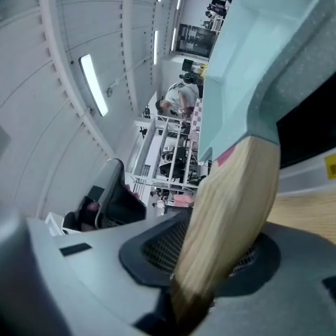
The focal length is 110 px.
Estimate depth: the point at (x=147, y=123). Use feet. Answer in JSON. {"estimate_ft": 12.6}
Compare the point at (x=105, y=112) with the point at (x=131, y=69): which one is closer to the camera? Answer in JSON. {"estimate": "point at (x=105, y=112)"}
Measure the point at (x=119, y=115) to the point at (x=194, y=113), straight line. Use feet. Answer in JSON. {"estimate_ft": 8.5}
Which is at less depth: the point at (x=194, y=113) or the point at (x=119, y=115)? Answer in JSON. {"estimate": "point at (x=194, y=113)"}
Report the depth value at the point at (x=109, y=124). Use feet. Answer in JSON. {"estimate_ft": 9.8}
the depth at the point at (x=109, y=133)? Use feet. Answer in JSON. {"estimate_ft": 10.3}
Straight-line distance, the point at (x=109, y=133) to the point at (x=131, y=69)? Use feet. Answer in JSON. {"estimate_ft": 6.4}
